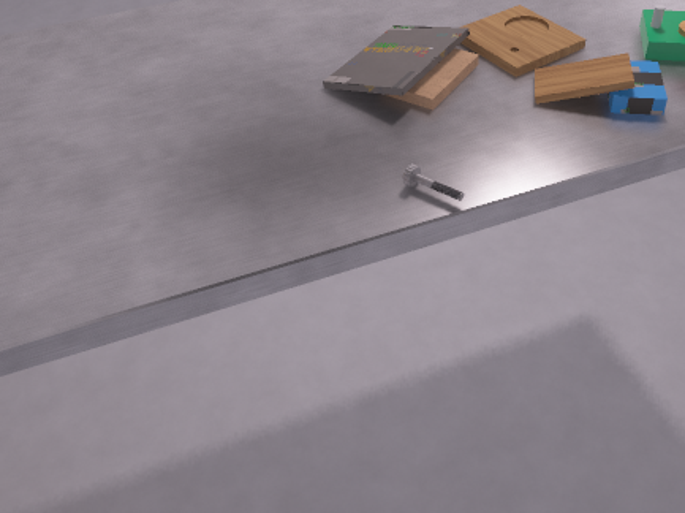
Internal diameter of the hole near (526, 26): 2.0 inches
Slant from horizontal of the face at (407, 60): 12 deg
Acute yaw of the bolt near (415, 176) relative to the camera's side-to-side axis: 39 deg
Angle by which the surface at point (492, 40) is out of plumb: 90 deg
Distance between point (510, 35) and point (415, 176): 10.7 inches
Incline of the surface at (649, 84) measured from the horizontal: 0 deg
